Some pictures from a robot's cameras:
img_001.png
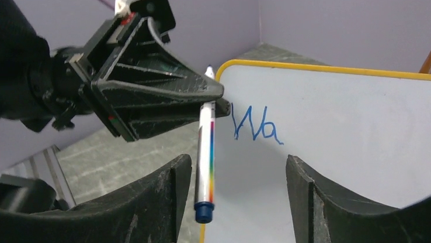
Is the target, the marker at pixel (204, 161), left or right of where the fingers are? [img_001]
left
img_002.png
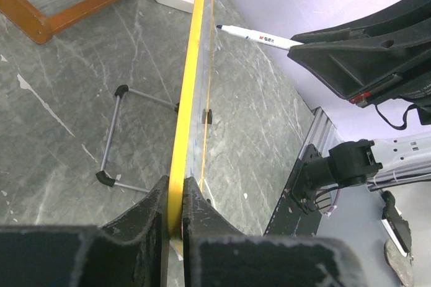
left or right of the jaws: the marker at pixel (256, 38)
right
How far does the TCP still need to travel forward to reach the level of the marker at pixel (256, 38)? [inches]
approximately 6.6 in
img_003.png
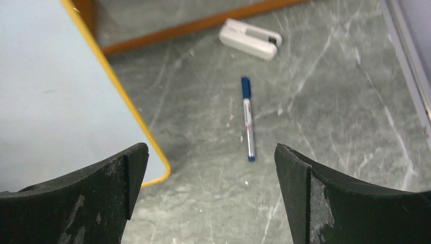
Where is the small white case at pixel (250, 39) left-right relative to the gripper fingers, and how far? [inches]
right by 2.2 in
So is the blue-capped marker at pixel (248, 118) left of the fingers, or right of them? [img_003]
right
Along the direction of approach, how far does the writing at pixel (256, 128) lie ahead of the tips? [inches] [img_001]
approximately 4.3 in
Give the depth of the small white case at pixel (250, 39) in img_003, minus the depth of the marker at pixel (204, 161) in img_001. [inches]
9.1 in
